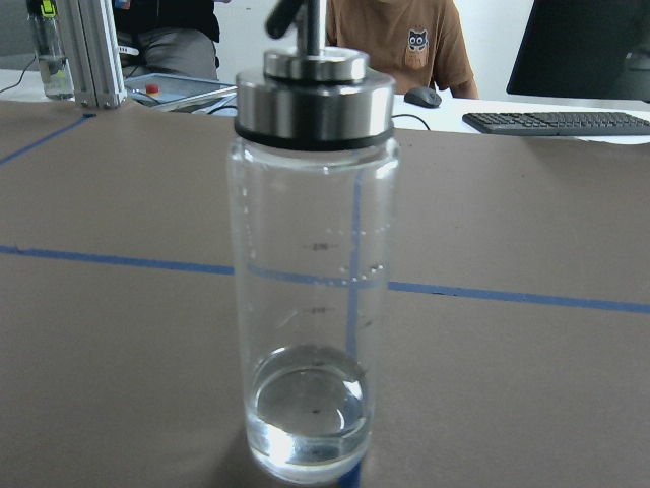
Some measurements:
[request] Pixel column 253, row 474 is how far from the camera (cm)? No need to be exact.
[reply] Approximately 21 centimetres.
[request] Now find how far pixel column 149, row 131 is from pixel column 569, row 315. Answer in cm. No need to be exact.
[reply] 53 centimetres or so.
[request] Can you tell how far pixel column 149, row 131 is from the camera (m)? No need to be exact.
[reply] Depth: 0.62 metres.
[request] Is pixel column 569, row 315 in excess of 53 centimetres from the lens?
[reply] No
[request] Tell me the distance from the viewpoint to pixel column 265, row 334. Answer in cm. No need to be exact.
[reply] Roughly 17 centimetres.
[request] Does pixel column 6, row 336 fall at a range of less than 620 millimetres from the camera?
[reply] Yes
